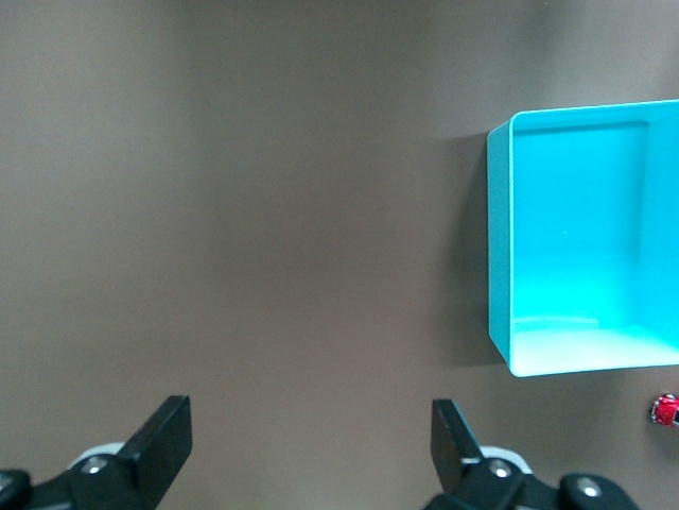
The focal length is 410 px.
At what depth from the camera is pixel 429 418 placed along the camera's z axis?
0.638 m

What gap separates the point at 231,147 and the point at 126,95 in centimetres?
15.1

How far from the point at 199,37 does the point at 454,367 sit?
0.580 metres

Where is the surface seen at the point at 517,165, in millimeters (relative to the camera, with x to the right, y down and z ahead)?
(241, -127, 563)

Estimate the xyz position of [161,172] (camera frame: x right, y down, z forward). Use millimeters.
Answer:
(-246, -115, 557)

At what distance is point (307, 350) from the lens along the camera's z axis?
611mm

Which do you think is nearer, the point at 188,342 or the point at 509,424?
the point at 188,342

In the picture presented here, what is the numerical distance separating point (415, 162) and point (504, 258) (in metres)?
0.174

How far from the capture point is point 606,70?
54.3 centimetres

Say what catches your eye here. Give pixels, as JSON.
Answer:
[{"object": "red beetle toy", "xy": [665, 410]}]

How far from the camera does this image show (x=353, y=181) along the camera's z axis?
56.4cm

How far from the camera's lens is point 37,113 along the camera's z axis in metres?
0.539

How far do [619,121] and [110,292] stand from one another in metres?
0.746

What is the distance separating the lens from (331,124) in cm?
54.9

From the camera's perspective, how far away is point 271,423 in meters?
0.635

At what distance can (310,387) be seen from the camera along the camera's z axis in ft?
2.046

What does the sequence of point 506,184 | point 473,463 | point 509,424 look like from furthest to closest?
1. point 509,424
2. point 506,184
3. point 473,463
